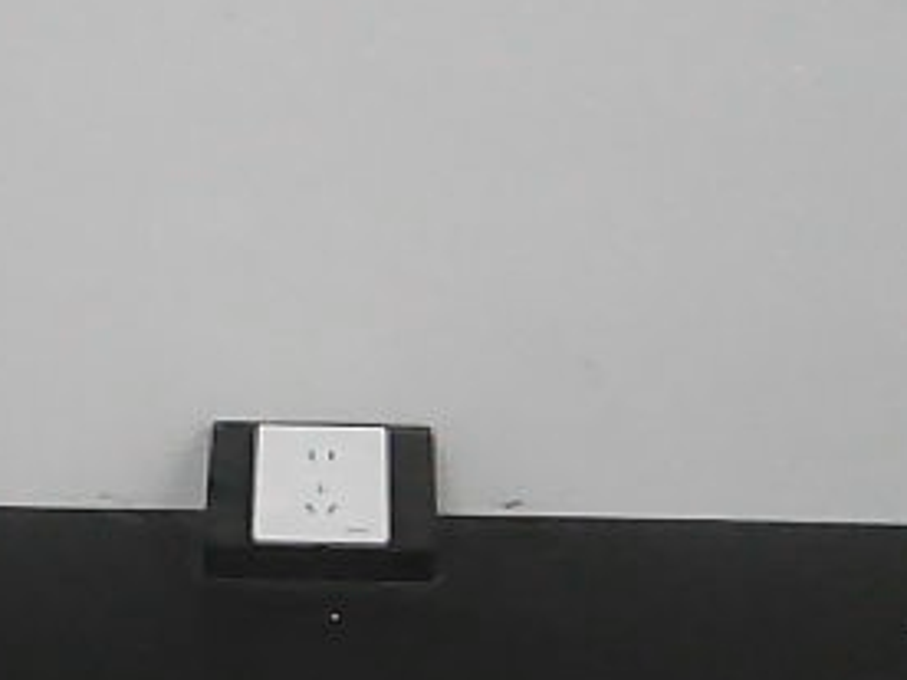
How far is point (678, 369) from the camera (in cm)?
102.8
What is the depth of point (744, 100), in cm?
96.2
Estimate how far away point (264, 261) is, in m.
1.018
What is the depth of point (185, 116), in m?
0.981
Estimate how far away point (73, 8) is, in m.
0.954
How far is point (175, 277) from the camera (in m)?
1.027
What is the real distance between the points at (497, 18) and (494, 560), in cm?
33.8
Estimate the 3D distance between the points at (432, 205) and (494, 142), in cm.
5.3
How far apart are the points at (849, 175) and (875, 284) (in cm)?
7.4
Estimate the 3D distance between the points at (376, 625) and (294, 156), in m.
0.291
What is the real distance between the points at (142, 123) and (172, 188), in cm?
4.4
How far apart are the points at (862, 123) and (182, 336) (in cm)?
43.6
